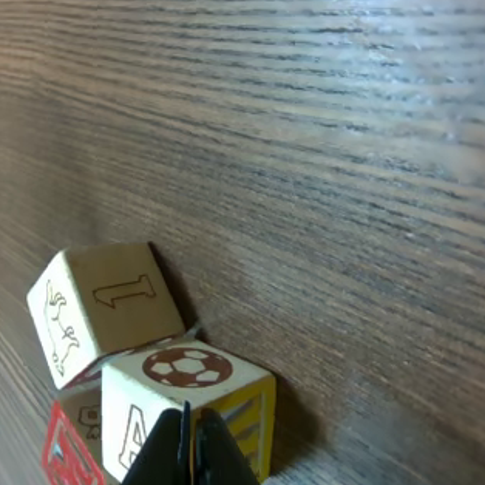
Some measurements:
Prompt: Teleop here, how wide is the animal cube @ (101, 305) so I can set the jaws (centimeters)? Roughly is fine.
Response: Looks like 4 cm.

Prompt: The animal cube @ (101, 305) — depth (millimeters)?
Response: Estimated at 128 mm.

